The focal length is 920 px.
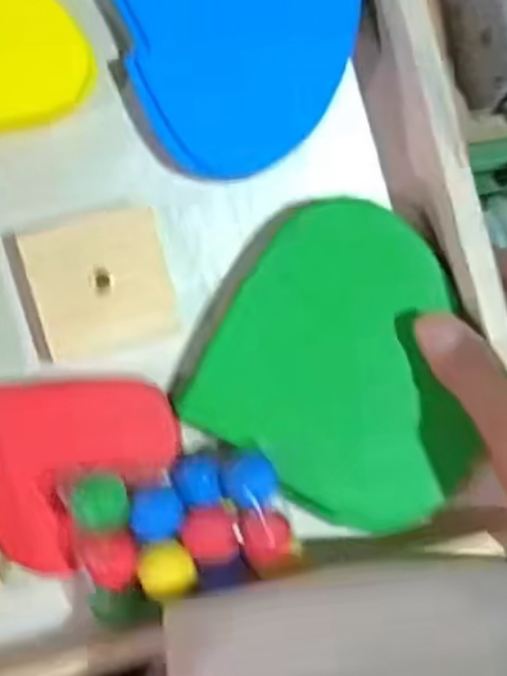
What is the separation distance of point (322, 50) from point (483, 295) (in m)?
0.107

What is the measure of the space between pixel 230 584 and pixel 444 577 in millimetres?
76

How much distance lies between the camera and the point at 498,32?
0.649m

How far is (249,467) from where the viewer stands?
1.096 ft

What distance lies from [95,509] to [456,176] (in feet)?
0.566

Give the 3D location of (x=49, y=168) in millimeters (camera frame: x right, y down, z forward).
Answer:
(-77, -63, 351)

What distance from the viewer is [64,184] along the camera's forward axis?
352 mm

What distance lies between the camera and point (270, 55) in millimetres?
351

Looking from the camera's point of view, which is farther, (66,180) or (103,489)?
(66,180)

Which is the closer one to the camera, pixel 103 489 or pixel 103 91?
pixel 103 489

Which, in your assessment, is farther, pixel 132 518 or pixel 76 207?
pixel 76 207

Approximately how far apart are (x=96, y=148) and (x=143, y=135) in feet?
0.059

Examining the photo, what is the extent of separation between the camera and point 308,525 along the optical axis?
35.2 centimetres

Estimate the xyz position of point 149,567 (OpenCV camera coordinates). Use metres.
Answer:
(-0.037, 0.081, 0.319)

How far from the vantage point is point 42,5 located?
0.344m

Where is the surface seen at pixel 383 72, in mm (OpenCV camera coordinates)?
(49, -99, 366)

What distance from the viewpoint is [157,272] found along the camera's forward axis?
348 mm

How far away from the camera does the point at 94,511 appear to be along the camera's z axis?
315 millimetres

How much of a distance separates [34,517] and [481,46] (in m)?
0.496

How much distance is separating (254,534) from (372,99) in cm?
17.2

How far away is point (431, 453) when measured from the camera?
0.346 metres
